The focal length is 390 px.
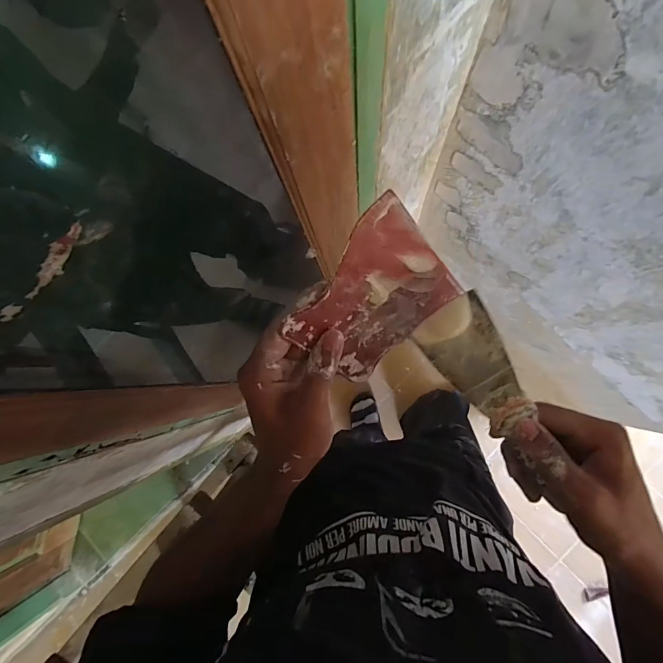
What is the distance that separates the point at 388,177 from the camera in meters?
0.505

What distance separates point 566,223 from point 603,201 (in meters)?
0.068

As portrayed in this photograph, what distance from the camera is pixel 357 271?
9.19 inches

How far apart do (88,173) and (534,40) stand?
1.271 feet

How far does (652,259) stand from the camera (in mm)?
437

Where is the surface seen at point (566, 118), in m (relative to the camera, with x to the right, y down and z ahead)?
(0.231, -0.210, 0.385)

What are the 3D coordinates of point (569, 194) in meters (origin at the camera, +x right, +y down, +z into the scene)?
(0.278, -0.160, 0.457)

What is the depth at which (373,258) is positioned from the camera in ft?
0.754

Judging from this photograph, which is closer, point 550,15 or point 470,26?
point 550,15

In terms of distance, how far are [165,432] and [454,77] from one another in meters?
0.628

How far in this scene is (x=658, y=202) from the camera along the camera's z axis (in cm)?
37.7

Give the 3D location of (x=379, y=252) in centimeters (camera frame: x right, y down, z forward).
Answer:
(2.8, -4.7, 22.8)

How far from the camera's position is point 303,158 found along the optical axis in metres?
0.302

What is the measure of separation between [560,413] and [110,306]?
0.329 metres

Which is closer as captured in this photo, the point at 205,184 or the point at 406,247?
the point at 406,247

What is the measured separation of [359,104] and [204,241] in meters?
0.169

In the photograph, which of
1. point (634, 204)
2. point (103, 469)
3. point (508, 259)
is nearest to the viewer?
point (634, 204)

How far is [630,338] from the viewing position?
57.2 cm

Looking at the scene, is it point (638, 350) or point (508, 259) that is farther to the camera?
point (508, 259)

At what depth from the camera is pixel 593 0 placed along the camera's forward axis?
0.963 feet

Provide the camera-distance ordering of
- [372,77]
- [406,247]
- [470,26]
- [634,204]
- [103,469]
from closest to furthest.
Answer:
[406,247] → [372,77] → [470,26] → [634,204] → [103,469]

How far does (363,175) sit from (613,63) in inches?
9.10

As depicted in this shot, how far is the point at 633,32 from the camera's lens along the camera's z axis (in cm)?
29.0
